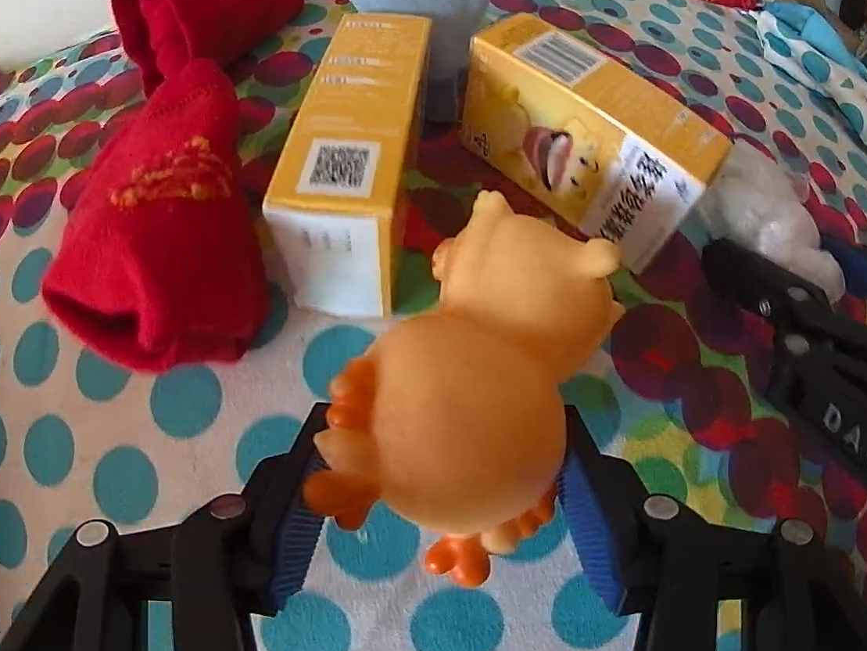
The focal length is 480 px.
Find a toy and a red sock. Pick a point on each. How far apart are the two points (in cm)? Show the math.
Toy: at (444, 420), depth ~ 8.6 cm
Red sock: at (158, 271), depth ~ 8.6 cm
Difference across the image ~ 6.5 cm
Depth difference = 8.6 - 8.6 = 0.0 cm
Distance = sqrt(difference across the image**2 + depth difference**2) = sqrt(6.5**2 + 0.0**2) = 6.5 cm
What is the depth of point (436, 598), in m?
0.11
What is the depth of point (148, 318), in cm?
8.4
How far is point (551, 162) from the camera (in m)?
0.15
